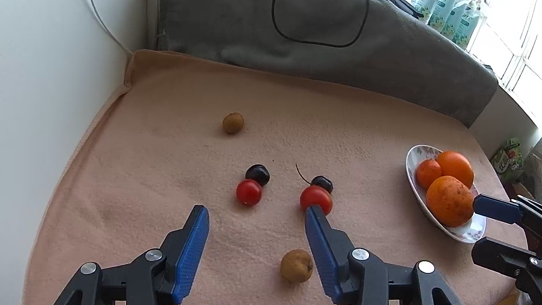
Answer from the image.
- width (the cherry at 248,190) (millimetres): 24
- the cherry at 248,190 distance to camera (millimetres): 214
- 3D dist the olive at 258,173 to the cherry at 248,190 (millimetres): 27
